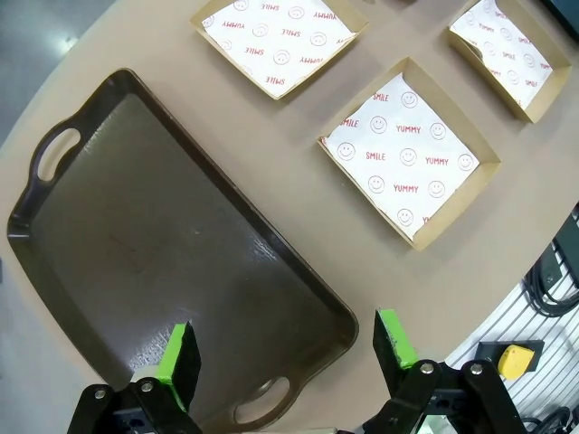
Check whether the distance from the camera to the spot at column 496, row 221 exceeds 60 centimetres. Answer yes or no.
=> no
Check whether the distance from the camera to the spot at column 147, row 149 exceeds 20 centimetres. Answer yes or no.
=> yes
Check whether the distance from the camera to the spot at column 37, row 43 exceeds 60 centimetres. Answer yes or no.
=> yes
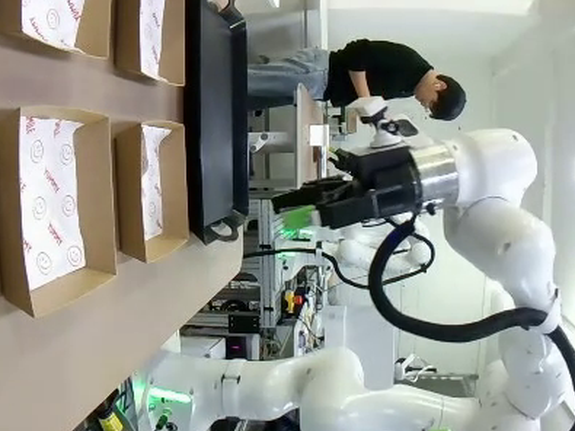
Check whether the distance from the camera to the spot at column 427, row 18 exceeds 340 centimetres. Answer yes or no.
=> yes
Check whether the distance from the camera to the spot at column 320, row 329 exceeds 140 centimetres. Answer yes or no.
=> yes
Check whether the distance from the camera to the spot at column 173, row 42 exceeds 45 centimetres. Answer yes or no.
=> yes
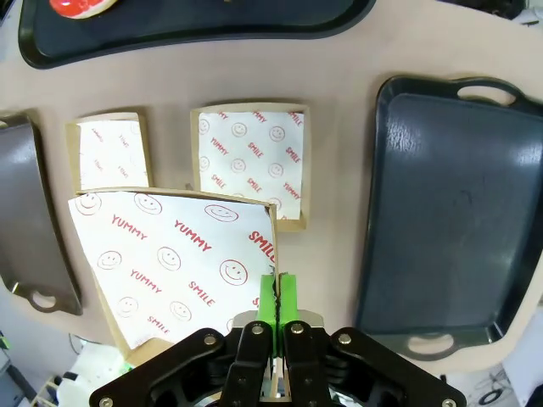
Check whether the distance from the camera to the spot at column 355, row 118 exceeds 80 centimetres. Answer yes or no.
=> no
Check whether the distance from the camera to the spot at column 236, row 238 exceeds 10 centimetres. Answer yes or no.
=> yes
Check whether the distance from the camera to the spot at column 183, row 64 exceeds 54 centimetres. Answer yes or no.
=> no
